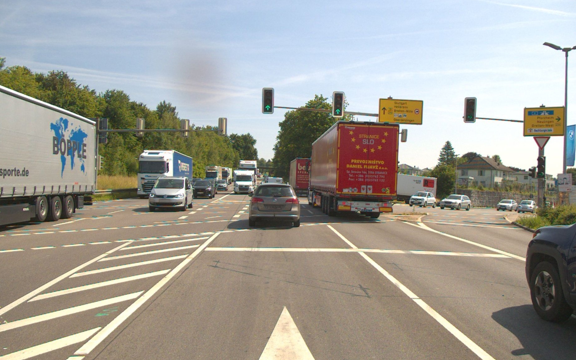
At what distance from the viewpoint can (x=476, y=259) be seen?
1071 centimetres

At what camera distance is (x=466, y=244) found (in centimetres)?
1348

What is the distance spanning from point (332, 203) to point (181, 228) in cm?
847

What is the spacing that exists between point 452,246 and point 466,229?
6.42m

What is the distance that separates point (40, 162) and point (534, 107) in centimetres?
2455

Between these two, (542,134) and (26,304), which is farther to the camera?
(542,134)

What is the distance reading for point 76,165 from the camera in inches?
804

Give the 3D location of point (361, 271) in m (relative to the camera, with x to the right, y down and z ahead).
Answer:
(1.29, 1.53, 8.83)

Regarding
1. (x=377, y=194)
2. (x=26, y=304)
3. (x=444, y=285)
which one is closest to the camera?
(x=26, y=304)

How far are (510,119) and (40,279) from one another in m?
26.6

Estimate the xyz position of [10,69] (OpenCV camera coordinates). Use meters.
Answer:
(-34.72, -13.12, 62.81)

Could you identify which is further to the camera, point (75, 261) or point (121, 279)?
point (75, 261)

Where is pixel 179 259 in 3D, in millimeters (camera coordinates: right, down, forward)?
(-2141, 1495, 9933)

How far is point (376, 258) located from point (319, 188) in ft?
58.4

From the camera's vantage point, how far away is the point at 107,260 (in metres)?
9.74

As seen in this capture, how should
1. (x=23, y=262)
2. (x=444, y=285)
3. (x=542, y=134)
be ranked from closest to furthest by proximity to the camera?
1. (x=444, y=285)
2. (x=23, y=262)
3. (x=542, y=134)

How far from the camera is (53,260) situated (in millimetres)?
9600

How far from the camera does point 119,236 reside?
13.9 meters

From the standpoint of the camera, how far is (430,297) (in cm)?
680

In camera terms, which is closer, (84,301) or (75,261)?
(84,301)

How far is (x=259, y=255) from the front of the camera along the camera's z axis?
10.5m

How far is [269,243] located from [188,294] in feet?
18.7

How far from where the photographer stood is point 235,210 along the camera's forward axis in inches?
1022
